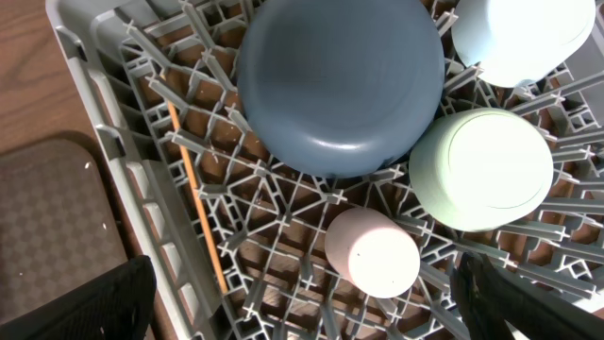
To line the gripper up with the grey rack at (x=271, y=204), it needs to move 3 cm to the left.
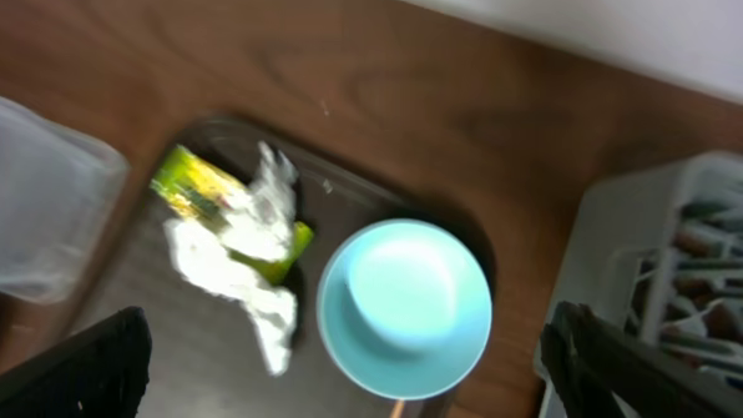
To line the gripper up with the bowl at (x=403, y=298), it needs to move 5 cm to the right.
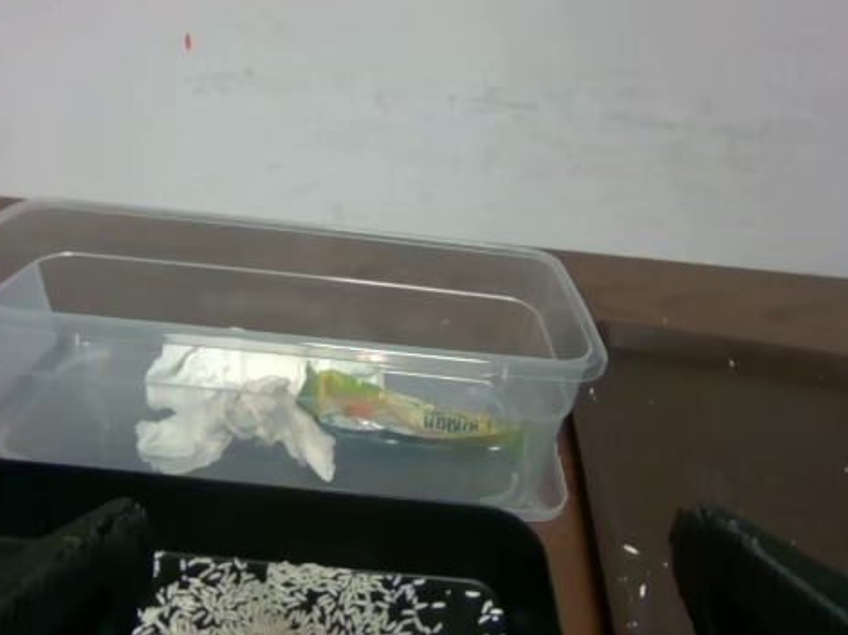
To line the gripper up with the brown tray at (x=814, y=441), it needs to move 27 cm to the right.
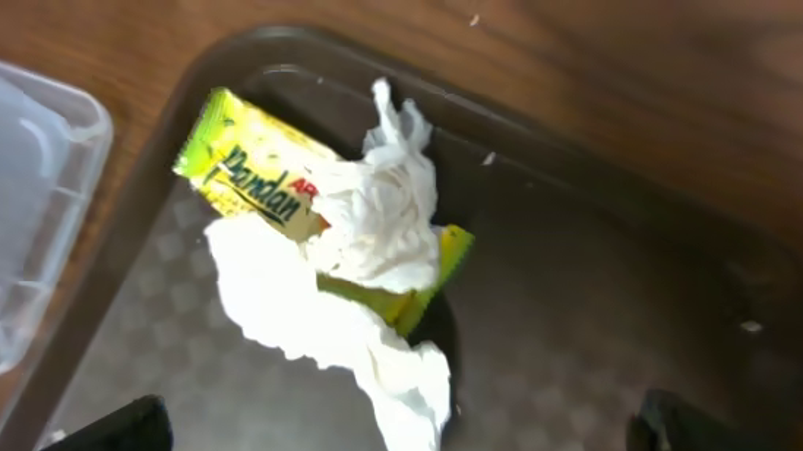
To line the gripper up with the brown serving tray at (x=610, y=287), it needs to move 10 cm to the right.
